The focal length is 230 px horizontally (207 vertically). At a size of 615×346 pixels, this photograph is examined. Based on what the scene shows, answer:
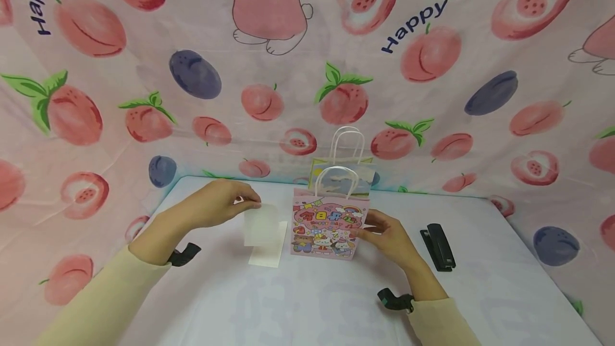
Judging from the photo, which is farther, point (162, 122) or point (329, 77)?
point (162, 122)

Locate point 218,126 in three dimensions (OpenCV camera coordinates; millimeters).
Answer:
(-218, -131, 575)

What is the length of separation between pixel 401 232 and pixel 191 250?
391 mm

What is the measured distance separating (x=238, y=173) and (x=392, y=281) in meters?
0.526

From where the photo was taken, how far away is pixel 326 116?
1.753ft

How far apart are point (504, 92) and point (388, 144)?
9.79 inches

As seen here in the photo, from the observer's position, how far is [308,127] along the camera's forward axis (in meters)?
0.560

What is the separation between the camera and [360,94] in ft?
1.593

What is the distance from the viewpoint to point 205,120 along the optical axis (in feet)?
1.845

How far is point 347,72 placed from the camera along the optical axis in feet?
1.490

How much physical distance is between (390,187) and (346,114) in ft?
1.080

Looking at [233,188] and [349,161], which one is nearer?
[233,188]

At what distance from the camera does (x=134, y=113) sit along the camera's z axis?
0.538 m

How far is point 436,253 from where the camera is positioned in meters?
0.551

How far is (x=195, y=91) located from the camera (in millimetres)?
498

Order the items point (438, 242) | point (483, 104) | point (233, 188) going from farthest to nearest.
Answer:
point (438, 242)
point (483, 104)
point (233, 188)

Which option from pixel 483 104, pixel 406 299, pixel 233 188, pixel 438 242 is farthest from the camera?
pixel 438 242

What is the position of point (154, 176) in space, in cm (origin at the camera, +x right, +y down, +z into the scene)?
(-42.0, 0.8, 64.1)

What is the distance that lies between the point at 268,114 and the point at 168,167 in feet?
1.257

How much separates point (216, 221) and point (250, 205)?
0.068 meters

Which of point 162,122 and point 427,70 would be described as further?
point 162,122

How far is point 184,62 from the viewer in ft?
1.472

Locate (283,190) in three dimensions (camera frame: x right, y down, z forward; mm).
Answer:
(-67, 53, 669)
